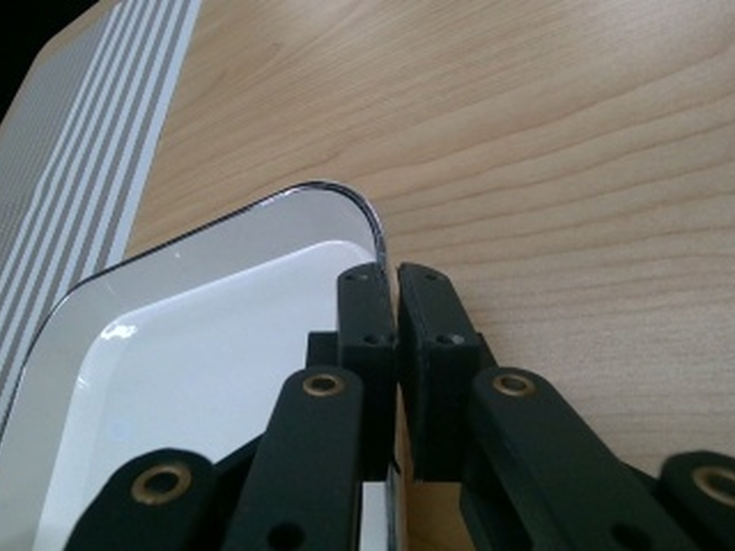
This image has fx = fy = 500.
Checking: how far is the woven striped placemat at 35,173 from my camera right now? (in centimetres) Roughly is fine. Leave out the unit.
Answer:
39
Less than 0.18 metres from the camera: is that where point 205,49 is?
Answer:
no
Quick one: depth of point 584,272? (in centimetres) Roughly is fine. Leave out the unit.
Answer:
13
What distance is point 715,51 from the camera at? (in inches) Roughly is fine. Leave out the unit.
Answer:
5
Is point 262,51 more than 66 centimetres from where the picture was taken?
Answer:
no
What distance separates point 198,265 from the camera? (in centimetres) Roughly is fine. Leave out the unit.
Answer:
18
